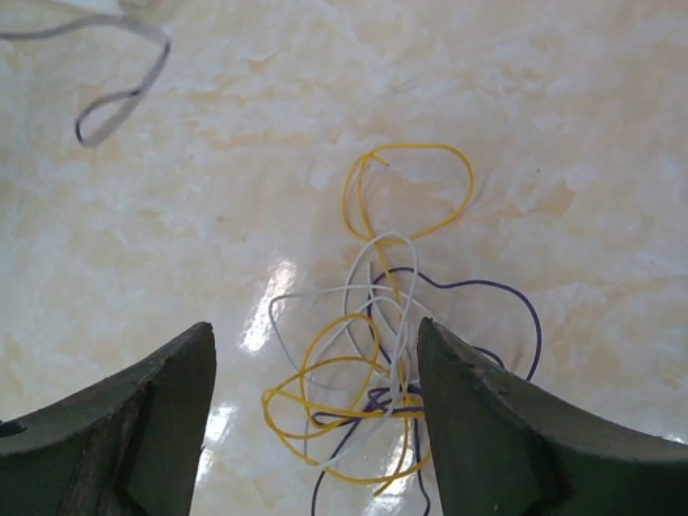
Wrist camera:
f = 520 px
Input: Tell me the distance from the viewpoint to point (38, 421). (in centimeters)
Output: 7.7 cm, roughly.
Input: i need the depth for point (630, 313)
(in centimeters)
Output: I'd estimate 24.5 cm.
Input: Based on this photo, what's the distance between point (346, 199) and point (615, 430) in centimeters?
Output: approx 24.1 cm
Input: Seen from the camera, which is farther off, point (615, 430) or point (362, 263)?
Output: Point (362, 263) is farther.
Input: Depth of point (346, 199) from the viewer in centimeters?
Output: Maybe 30.7 cm.
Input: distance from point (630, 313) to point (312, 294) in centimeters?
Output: It comes to 16.4 cm.
